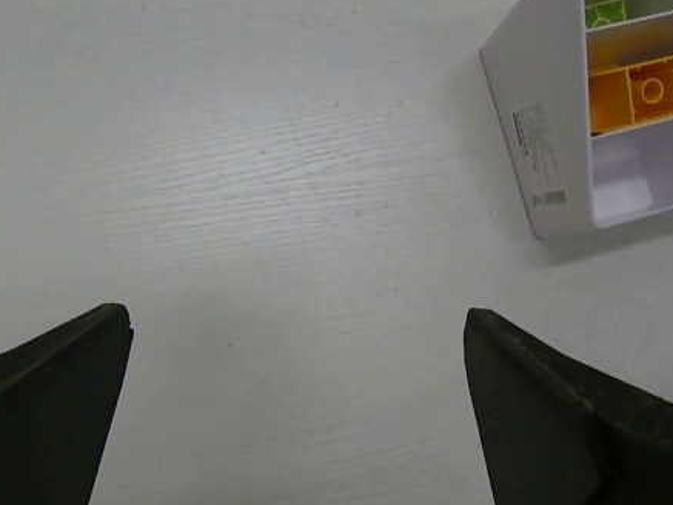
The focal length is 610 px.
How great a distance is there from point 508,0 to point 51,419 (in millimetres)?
418

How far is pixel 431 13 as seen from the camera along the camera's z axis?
0.417 metres

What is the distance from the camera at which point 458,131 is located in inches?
16.19

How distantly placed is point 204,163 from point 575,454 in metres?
0.332

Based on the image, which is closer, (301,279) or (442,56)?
(301,279)

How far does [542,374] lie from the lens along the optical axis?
0.099 metres

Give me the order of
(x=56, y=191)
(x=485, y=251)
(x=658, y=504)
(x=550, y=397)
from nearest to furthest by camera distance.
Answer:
1. (x=658, y=504)
2. (x=550, y=397)
3. (x=56, y=191)
4. (x=485, y=251)

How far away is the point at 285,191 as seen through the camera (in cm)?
39.0

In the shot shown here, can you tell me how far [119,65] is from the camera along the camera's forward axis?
0.383 metres

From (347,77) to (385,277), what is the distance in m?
0.136

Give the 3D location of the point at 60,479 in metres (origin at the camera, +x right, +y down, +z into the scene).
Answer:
(-0.052, 0.043, 0.111)

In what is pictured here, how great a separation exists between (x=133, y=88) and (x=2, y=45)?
0.284 ft

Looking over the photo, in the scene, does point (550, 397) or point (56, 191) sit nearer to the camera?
point (550, 397)

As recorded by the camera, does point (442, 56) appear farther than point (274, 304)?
Yes

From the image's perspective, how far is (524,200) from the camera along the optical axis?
408 millimetres

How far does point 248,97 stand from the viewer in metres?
0.393

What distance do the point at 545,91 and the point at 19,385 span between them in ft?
1.060

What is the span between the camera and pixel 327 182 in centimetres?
39.5

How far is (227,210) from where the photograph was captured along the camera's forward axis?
1.259 ft

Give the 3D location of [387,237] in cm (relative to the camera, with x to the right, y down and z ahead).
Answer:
(3.3, -1.0, 39.7)

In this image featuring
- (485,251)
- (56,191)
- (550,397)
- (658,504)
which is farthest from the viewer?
(485,251)

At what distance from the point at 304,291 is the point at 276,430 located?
0.088 m

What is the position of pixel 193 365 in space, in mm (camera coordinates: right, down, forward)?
(-89, 70, 371)
